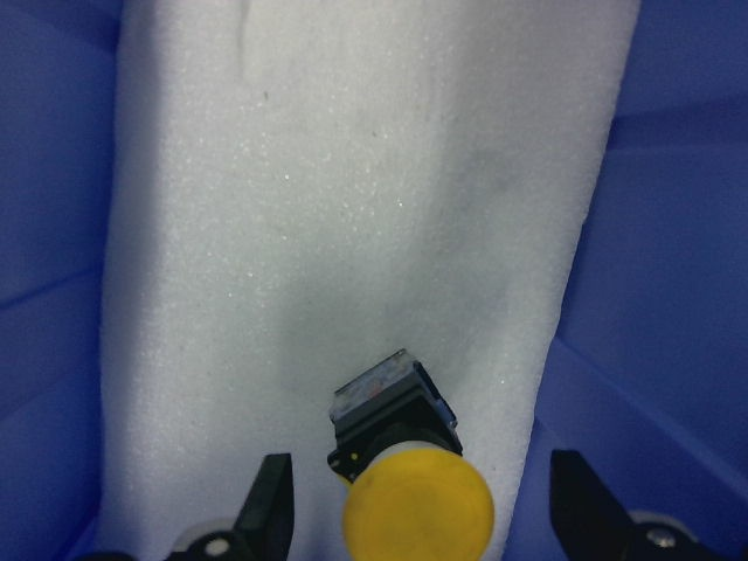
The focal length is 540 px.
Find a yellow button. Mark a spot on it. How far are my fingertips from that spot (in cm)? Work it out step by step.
Where the fingertips would meet: pixel (418, 476), depth ≈ 16.0 cm
Yellow button: pixel (418, 505), depth ≈ 13.5 cm
Ahead = object depth - fingertip depth = 13.5 - 16.0 = -2.5 cm
Right of the fingertips ≈ -0.2 cm
Down from the fingertips ≈ -0.2 cm
Distance = √(ahead² + right² + down²) = √((-2.5)² + (-0.2)² + (-0.2)²) = 2.5 cm
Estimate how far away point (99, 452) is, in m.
0.207
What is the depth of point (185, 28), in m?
0.180
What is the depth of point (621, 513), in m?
0.115
